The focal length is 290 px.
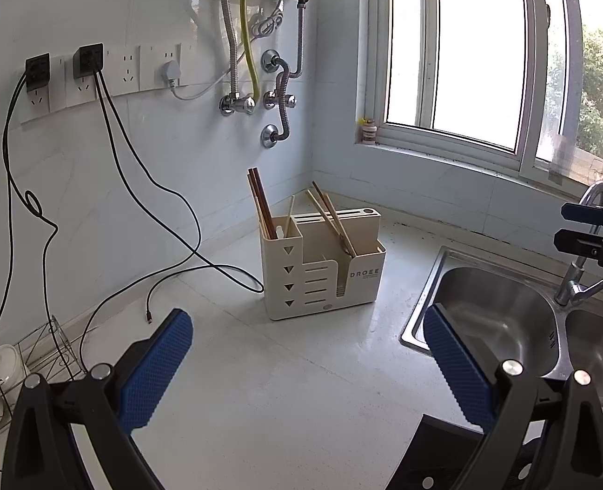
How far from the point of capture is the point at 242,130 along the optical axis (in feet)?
2.11

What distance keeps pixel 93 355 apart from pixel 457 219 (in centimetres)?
94.0

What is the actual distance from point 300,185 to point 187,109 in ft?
1.63

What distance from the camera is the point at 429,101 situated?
0.73m

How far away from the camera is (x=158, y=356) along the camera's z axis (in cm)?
8.3

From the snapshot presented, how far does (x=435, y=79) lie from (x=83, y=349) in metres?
1.11

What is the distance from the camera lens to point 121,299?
0.50 metres

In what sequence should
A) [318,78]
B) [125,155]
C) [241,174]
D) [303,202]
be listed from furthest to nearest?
[303,202] → [318,78] → [241,174] → [125,155]

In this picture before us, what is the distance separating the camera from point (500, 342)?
58.2 cm

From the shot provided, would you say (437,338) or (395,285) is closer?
(437,338)

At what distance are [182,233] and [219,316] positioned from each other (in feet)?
0.71

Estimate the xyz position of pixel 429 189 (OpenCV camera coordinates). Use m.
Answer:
(0.369, -0.158, 0.753)

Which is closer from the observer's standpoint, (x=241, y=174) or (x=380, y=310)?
(x=380, y=310)

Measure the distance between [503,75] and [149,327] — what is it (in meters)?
1.10

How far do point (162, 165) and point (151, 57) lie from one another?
0.21 metres

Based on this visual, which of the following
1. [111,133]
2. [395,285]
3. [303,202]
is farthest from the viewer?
[303,202]

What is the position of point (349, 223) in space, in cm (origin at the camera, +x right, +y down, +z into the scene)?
(8.2, -3.7, 48.6)

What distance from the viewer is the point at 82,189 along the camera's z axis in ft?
1.23

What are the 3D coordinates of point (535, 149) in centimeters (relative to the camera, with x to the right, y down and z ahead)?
(63.2, -25.0, 54.5)

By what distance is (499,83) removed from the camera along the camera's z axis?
0.59m

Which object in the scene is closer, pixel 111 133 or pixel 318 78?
pixel 111 133

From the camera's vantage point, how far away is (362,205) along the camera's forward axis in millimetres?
898

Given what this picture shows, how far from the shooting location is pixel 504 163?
636 mm
